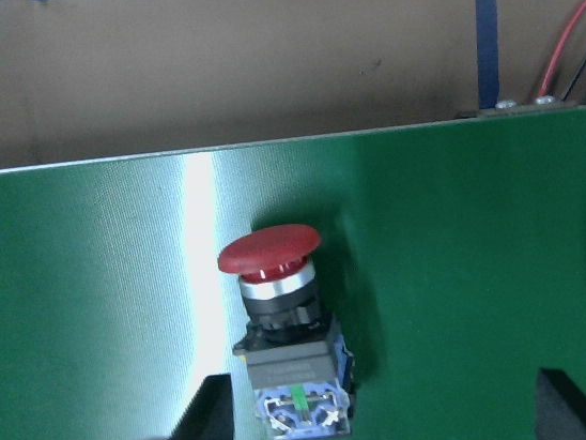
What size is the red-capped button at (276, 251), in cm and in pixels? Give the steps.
Physical size ≈ 3.7 cm
Edges: (219, 266), (320, 241)
Apparent size = sqrt((320 - 219)^2 + (266 - 241)^2) = 104 px
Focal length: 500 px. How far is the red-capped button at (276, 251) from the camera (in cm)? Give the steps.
Depth = focal length * physical size / apparent size = 500 * 3.7 / 104 = 17.8 cm
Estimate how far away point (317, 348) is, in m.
0.174
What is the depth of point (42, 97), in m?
0.279
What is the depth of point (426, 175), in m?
0.193
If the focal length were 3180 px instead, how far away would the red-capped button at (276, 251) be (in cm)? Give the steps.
Depth = focal length * physical size / apparent size = 3180 * 3.7 / 104 = 113.1 cm
